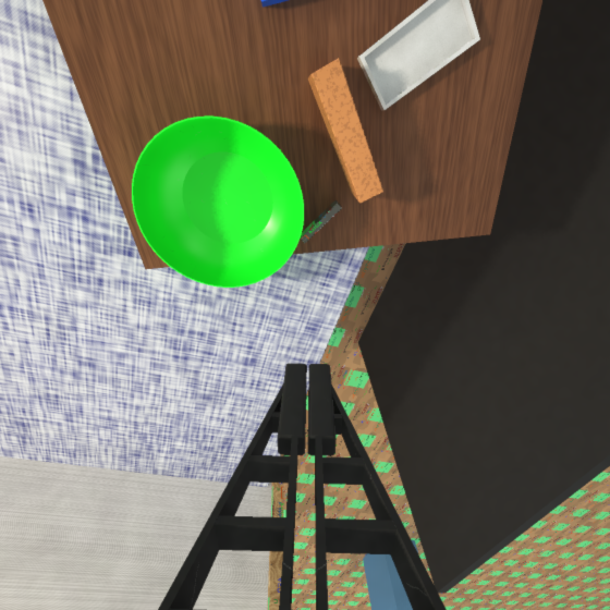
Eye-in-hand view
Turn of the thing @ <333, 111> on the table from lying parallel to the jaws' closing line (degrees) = 64 deg
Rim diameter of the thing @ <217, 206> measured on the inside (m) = 0.17 meters
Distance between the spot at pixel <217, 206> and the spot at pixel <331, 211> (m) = 0.13 meters
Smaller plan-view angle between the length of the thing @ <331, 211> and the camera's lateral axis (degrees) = 44 deg
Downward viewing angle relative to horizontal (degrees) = 59 deg
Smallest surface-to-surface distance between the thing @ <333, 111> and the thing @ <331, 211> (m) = 0.02 meters
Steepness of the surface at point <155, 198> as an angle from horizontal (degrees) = 54 deg
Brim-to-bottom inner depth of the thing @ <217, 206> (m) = 0.05 meters
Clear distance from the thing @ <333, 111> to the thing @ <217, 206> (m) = 0.05 meters
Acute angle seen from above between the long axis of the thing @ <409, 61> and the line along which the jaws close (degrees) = 35 deg
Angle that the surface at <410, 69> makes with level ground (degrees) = 0 deg
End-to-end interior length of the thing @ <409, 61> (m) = 0.09 meters
